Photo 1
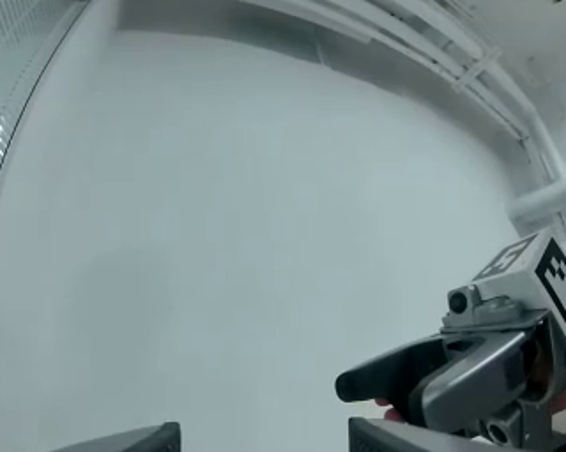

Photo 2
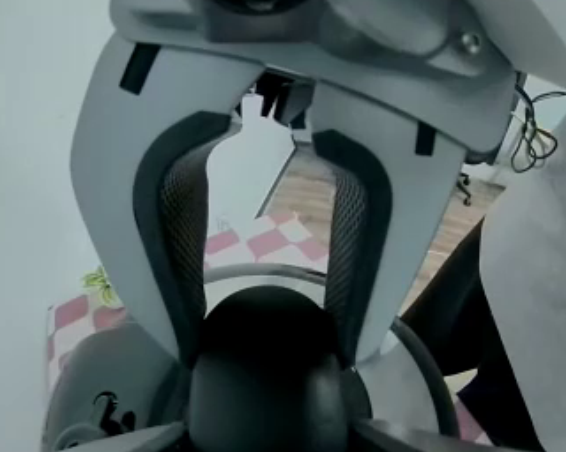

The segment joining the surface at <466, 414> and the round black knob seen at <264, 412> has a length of 41 cm.
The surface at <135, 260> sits 9 cm from the camera.
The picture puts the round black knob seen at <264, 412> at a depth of 7 cm.
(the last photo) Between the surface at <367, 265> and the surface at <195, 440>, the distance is 9 cm.
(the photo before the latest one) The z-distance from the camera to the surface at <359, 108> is 144 cm.
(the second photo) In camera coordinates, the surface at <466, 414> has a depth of 29 cm.
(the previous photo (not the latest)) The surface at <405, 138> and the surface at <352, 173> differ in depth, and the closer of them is the surface at <352, 173>.
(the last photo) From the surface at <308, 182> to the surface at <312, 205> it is 30 cm.
